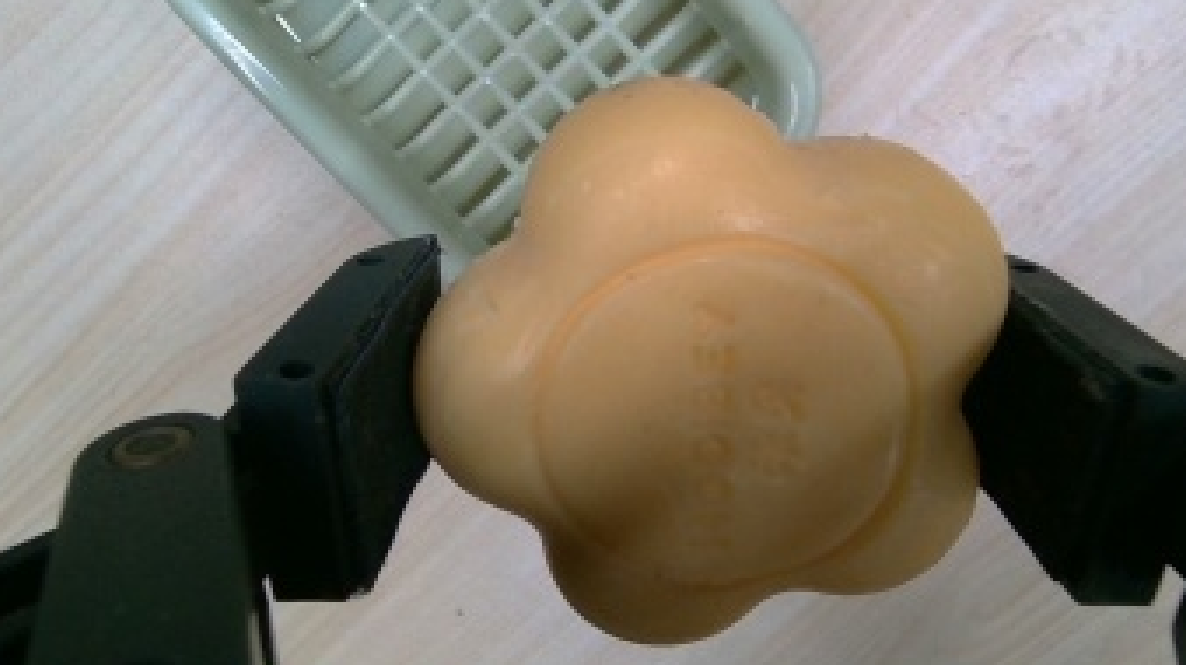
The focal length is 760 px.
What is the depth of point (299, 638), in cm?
20.4
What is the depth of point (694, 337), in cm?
7.4
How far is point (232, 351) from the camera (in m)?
0.19
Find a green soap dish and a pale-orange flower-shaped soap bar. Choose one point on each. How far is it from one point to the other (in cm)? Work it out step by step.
Green soap dish: pixel (421, 5), depth: about 16.3 cm
Pale-orange flower-shaped soap bar: pixel (701, 355), depth: about 7.4 cm
Gap across the image: about 8.6 cm
Depth gap = 16.3 - 7.4 = 8.9 cm
Distance = sqrt(gap across the image^2 + depth gap^2) = sqrt(8.6^2 + 8.9^2) = 12.4 cm
